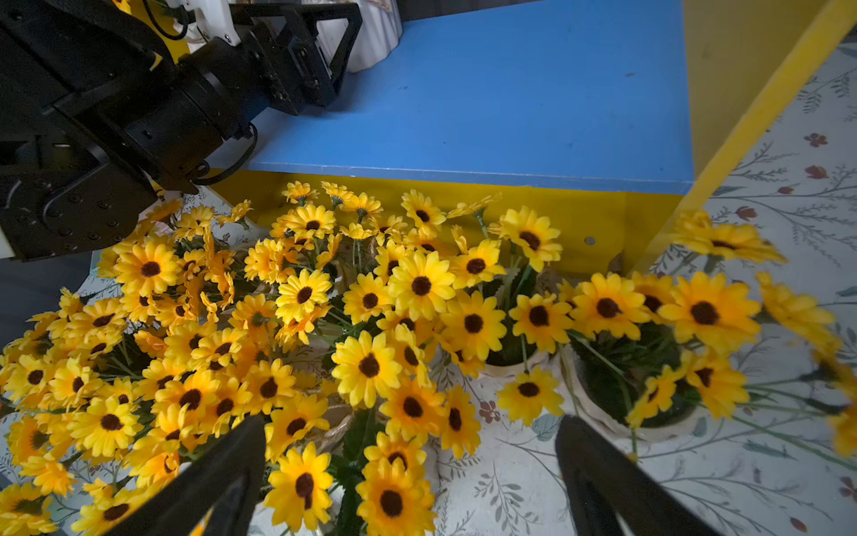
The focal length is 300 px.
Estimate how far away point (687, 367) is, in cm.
14.6
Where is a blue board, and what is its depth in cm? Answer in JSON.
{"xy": [540, 94], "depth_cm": 23.9}
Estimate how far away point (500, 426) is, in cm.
27.5
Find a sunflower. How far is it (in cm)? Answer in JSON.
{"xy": [712, 309], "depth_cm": 14.6}
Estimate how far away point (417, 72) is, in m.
0.296
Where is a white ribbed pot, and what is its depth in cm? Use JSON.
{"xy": [379, 34], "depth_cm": 30.9}
